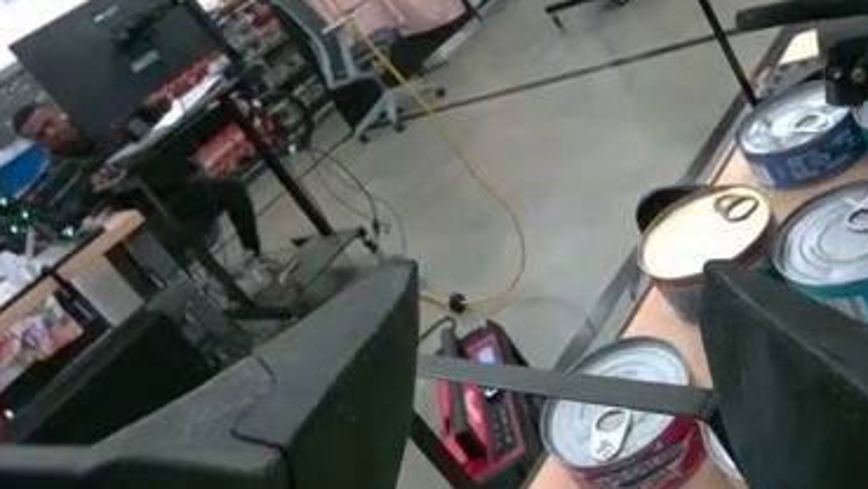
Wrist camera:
The side of the gripper that the blue tin near (803,146) is on is the right.
To center the silvery pull-tab lid near (605,447) on the tool axis, the gripper moves 2 inches right and 8 inches down.
From where the picture was taken, the silvery pull-tab lid near (605,447) is about 15 inches away.
Counting only the direction the gripper points, the blue tin near (803,146) is ahead of the jaw tips by 15 inches.
Horizontally, the can near (855,248) is offset from the gripper to the right.
